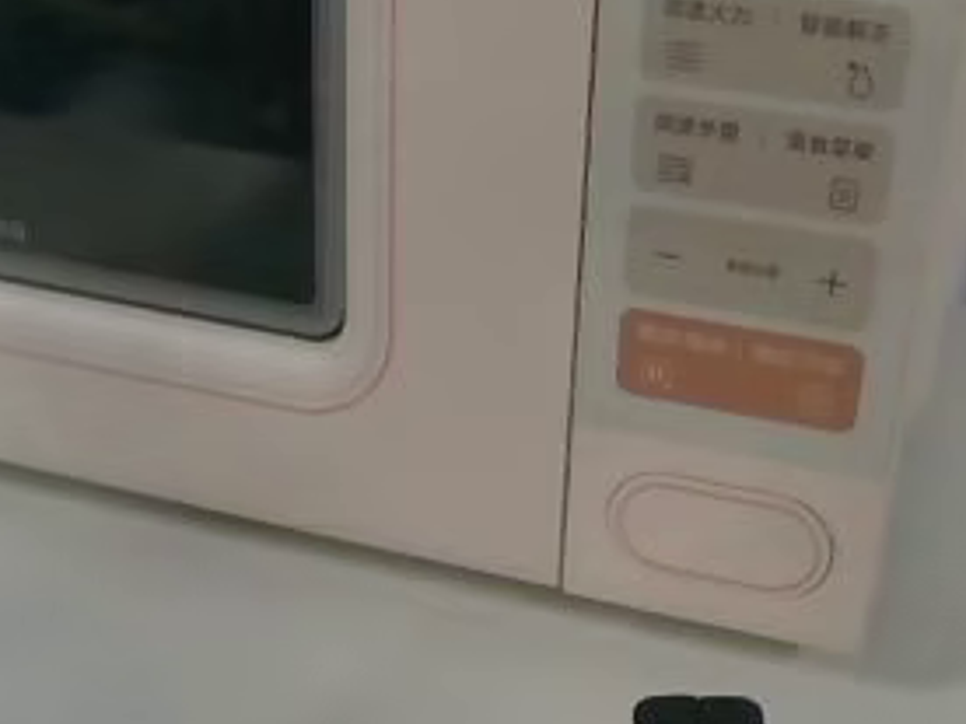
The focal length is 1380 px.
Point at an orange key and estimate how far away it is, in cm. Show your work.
Position in the image: (736, 372)
Endpoints: (621, 349), (859, 392)
Span in pixels = sqrt((859 - 621)**2 + (392 - 349)**2) = 242 px
True span ~ 5.8 cm
Depth = focal length * true span / span in pixels = 1380 * 5.8 / 242 = 33.1 cm
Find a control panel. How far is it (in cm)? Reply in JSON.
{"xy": [771, 110], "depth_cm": 30.8}
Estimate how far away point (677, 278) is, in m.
0.33
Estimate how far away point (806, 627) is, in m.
0.35
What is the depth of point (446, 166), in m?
0.34
